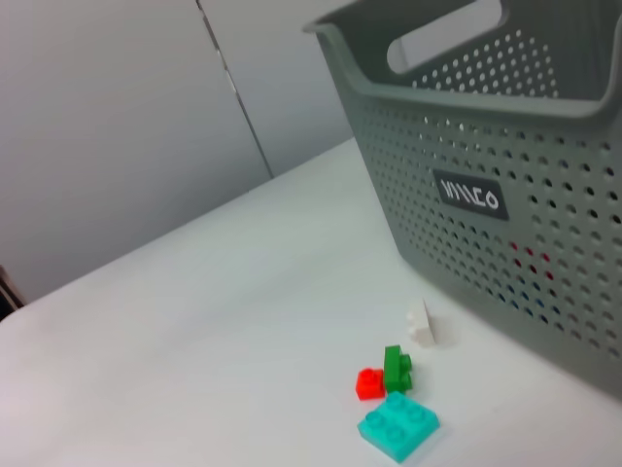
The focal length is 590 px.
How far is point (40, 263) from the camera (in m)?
0.783
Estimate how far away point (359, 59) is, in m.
0.428
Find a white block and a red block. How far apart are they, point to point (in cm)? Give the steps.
White block: at (420, 322), depth: about 37.1 cm
Red block: at (369, 383), depth: about 34.5 cm
Offset across the image: about 4.7 cm
Depth offset = 37.1 - 34.5 = 2.6 cm
Total distance = sqrt(offset across the image^2 + depth offset^2) = sqrt(4.7^2 + 2.6^2) = 5.4 cm
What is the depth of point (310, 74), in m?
0.801
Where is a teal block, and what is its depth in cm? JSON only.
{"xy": [398, 424], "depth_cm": 31.1}
